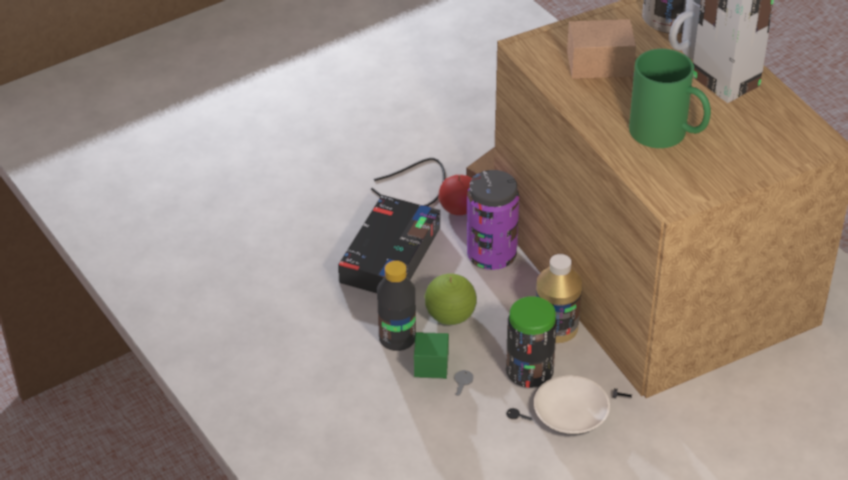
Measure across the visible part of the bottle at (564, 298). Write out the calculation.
Actual size ≈ 5.4 cm
Opposite edges: (543, 298), (580, 298)
Size in the image = 580 − 543 = 37 px
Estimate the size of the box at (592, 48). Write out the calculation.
Actual size ≈ 9.5 cm
Opposite edges: (567, 50), (635, 47)
Size in the image = √((635 − 567)² + (50 − 47)²) = 68 px
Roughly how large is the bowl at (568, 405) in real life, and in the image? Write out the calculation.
Actual size ≈ 10.5 cm
Opposite edges: (534, 405), (609, 405)
Size in the image = 609 − 534 = 75 px
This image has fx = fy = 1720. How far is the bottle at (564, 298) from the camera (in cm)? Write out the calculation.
Depth = focal length × actual size ÷ size in the image = 1720 × 5.4 ÷ 37 = 251.0 cm
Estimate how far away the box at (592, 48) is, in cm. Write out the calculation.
Depth = focal length × actual size ÷ size in the image = 1720 × 9.5 ÷ 68 = 240.3 cm
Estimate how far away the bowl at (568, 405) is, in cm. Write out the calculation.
Depth = focal length × actual size ÷ size in the image = 1720 × 10.5 ÷ 75 = 240.8 cm
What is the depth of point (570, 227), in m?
2.480
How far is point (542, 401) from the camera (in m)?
2.430
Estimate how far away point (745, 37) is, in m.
2.332
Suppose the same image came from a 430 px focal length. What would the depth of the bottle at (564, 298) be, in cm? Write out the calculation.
Depth = focal length × actual size ÷ size in the image = 430 × 5.4 ÷ 37 = 62.8 cm
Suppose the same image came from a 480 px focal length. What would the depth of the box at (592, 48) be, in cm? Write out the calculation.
Depth = focal length × actual size ÷ size in the image = 480 × 9.5 ÷ 68 = 67.1 cm
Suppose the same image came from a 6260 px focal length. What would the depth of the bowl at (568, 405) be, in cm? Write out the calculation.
Depth = focal length × actual size ÷ size in the image = 6260 × 10.5 ÷ 75 = 876.4 cm
